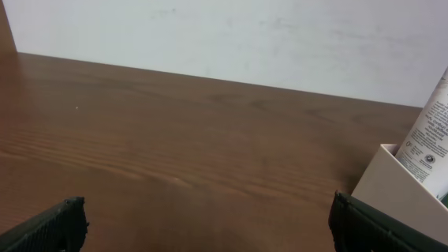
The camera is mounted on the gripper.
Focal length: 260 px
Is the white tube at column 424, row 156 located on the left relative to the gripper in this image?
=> No
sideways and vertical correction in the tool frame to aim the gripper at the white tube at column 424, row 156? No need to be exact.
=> 21 centimeters right, then 6 centimeters down
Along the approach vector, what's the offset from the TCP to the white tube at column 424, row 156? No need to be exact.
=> 13 centimeters
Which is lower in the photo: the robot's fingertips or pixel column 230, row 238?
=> Pixel column 230, row 238
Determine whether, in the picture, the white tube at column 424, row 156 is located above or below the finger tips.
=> Above
